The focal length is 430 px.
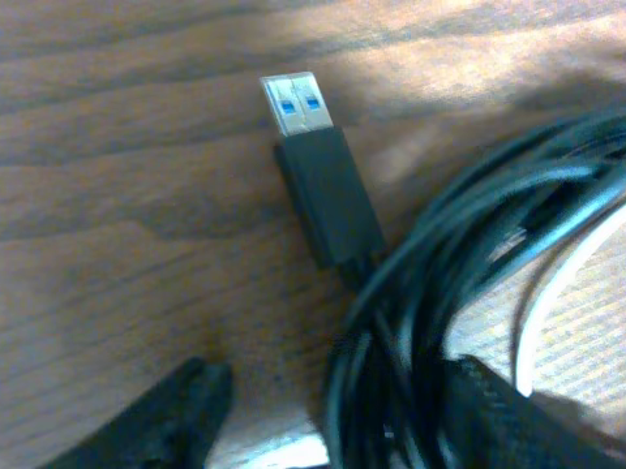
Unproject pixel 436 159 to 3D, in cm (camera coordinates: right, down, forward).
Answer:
(3.0, -1.8, 10.0)

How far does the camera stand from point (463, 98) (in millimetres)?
100

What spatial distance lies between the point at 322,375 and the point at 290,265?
0.091ft

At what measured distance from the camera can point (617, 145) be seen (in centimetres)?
9.2

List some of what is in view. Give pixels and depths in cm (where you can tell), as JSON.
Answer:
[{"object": "stiff black USB plug", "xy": [316, 176], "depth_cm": 8.9}, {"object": "single white cord", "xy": [573, 250]}]

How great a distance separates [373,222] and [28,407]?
0.281 ft

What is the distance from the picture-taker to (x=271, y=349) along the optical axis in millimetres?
99

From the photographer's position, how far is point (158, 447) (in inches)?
2.76

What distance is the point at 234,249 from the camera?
97 millimetres

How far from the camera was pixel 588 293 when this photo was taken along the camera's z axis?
4.20 inches

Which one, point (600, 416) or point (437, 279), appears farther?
point (600, 416)

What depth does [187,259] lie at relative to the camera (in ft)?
0.315

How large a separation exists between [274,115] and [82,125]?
0.134 feet

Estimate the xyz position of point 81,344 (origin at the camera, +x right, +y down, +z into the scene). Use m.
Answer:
(-0.051, 0.024, 0.095)

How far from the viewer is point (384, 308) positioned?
0.291 ft

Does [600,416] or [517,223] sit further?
[600,416]
